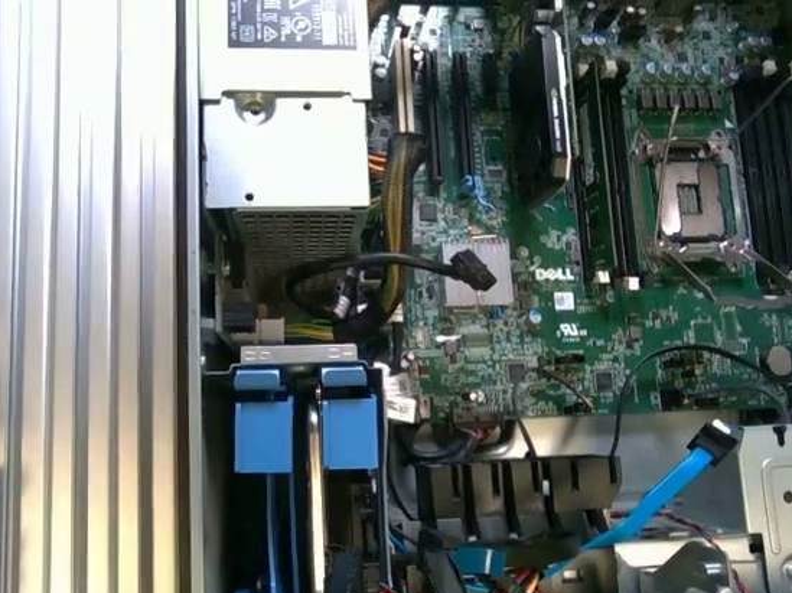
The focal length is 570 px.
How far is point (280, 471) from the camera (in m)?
0.21
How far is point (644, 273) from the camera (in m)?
0.36
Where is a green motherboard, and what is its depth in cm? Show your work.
Location: (577, 321)
Edges: (599, 32), (606, 411)
Apparent size = sqrt((606 - 599)**2 + (411 - 32)**2) = 379 px
True size ~ 26.2 cm
Depth = focal length * true size / apparent size = 570 * 26.2 / 379 = 39.4 cm
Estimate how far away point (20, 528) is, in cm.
35.2
